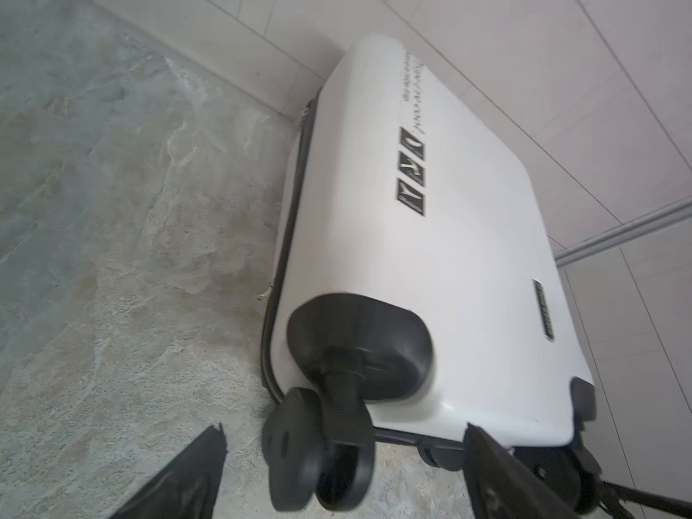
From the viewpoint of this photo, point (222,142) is 40.8cm away.
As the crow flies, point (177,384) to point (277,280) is 14.2cm.
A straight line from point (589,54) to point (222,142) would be 52.8cm long.
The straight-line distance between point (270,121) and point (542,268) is 42.5cm.
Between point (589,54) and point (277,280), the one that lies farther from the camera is point (589,54).
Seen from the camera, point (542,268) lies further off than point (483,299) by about 7.7cm.
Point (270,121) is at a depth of 47.5cm.
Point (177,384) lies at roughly 26.8cm from the camera.
